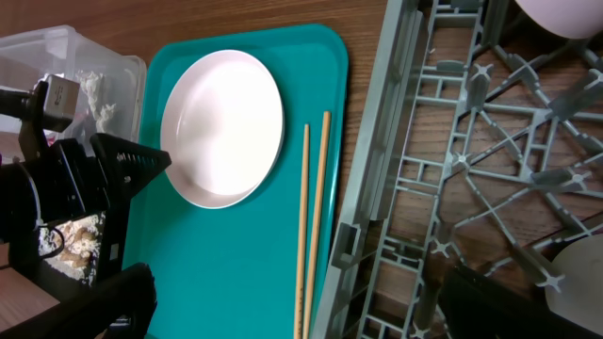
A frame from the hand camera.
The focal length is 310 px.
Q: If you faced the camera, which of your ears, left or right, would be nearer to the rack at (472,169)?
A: Left.
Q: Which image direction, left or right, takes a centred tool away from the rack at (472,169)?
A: Left.
